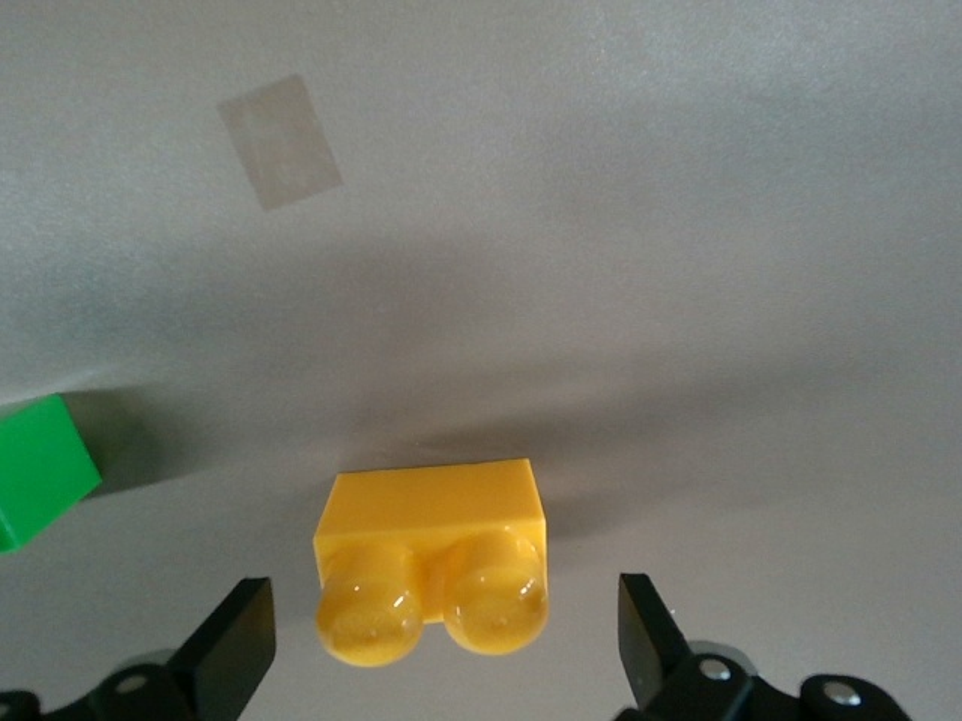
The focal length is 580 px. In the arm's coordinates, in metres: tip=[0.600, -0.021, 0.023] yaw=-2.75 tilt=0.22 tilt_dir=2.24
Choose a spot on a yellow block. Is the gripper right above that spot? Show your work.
Yellow block: pixel (432, 559)
Spot straight below the gripper: (449, 587)
Error right in the image ≈ -0.004 m
Error up in the image ≈ 0.012 m
Image right, in the arm's axes = (cos(yaw), sin(yaw)) = (cos(-2.75), sin(-2.75)) = (-0.924, -0.382)
Image up, in the arm's axes = (-sin(yaw), cos(yaw)) = (0.382, -0.924)
Move = error right × image right + error up × image up = -0.004 × (-0.924, -0.382) + 0.012 × (0.382, -0.924) = (0.008, -0.010) m
New position = tip + move = (0.600, -0.021) + (0.008, -0.010) = (0.608, -0.031) m
Length of the move = √(0.008² + (-0.010)²) = 0.013 m
Lined up (within 0.02 m)? 0.013 < 0.02, so yes
